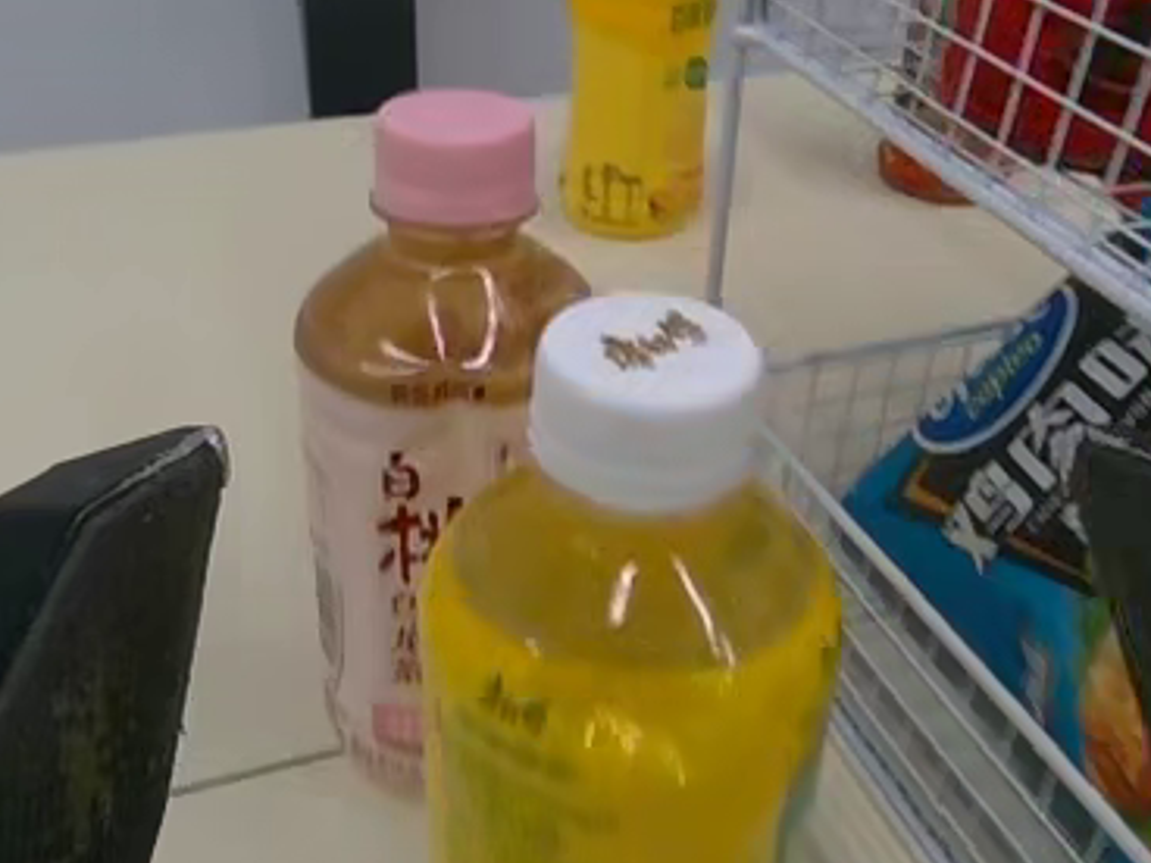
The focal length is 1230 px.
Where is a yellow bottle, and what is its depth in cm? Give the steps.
Position in the image: (617, 758)
Edges: (423, 695), (830, 695)
Size in pixels = 830 - 423 = 407 px
Actual size ≈ 5.7 cm
Distance = focal length * actual size / size in pixels = 1230 * 5.7 / 407 = 17.2 cm
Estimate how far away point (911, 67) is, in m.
0.240
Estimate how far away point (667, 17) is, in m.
0.470
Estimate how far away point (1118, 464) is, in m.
0.095
